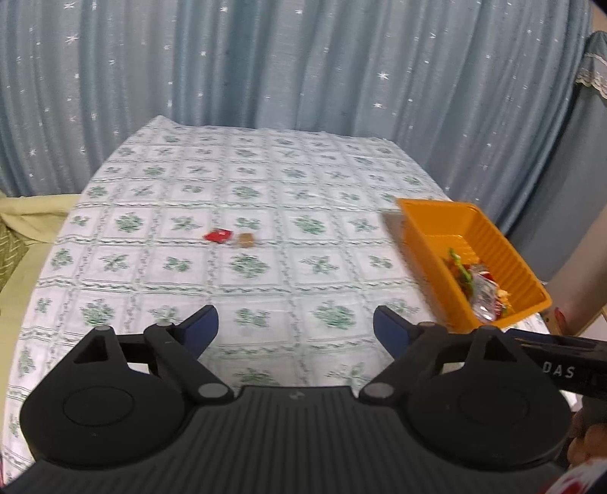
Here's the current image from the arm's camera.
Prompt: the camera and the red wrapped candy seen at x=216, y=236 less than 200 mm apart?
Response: no

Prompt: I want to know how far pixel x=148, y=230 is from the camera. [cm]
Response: 40.5 cm

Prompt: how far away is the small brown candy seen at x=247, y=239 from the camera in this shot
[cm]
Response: 41.6 cm

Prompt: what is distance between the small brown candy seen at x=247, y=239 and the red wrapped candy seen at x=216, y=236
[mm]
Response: 46 mm

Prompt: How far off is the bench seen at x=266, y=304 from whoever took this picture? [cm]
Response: 34.5 cm

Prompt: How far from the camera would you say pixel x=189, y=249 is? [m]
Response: 0.392 m

